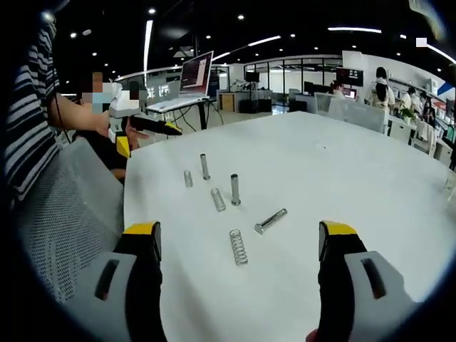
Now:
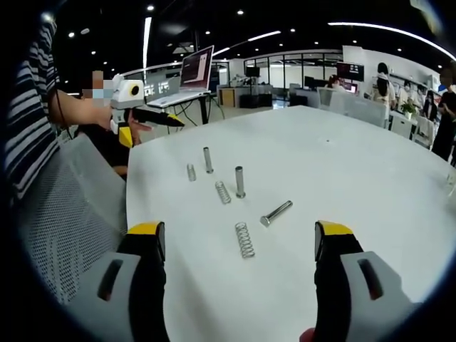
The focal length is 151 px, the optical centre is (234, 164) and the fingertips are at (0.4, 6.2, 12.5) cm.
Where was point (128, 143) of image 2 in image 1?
[125, 153]
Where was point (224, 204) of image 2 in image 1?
[219, 212]
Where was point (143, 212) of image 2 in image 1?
[140, 216]
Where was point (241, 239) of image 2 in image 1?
[235, 245]
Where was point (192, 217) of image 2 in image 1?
[188, 223]
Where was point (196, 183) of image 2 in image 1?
[192, 189]
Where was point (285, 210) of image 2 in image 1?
[280, 218]
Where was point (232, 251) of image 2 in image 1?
[227, 258]
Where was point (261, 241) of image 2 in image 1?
[255, 248]
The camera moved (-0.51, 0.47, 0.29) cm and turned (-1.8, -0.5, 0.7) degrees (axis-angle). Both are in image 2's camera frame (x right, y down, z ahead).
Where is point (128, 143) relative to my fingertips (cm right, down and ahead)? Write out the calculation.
Same point in image 1: (125, 153)
Lens distortion: too large to triangulate
Estimated depth ≈ 21.6 cm
Right of the camera ≈ -18.5 cm
Down from the camera ≈ -3.7 cm
From the fingertips = (right, down, depth) - fingertips = (-18.5, -3.7, 21.6) - (0.4, 6.2, 12.5) = (-18.9, -9.9, 9.1) cm
Between the fingers? no
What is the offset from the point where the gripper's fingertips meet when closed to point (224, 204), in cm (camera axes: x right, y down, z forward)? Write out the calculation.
Same point in image 1: (219, 212)
Lens distortion: small
Corrected for the turn = (219, 212) rotated by (1.8, 0.5, -0.7) degrees = (221, 207)
Disparity in x = 221 - 224 = -3 px, too small to triangulate
Estimated depth ≈ 25.1 cm
Right of the camera ≈ -1.6 cm
Down from the camera ≈ 6.8 cm
From the fingertips = (right, down, depth) - fingertips = (-1.6, 6.8, 25.1) - (0.4, 6.2, 12.5) = (-2.0, 0.6, 12.6) cm
Between the fingers? no
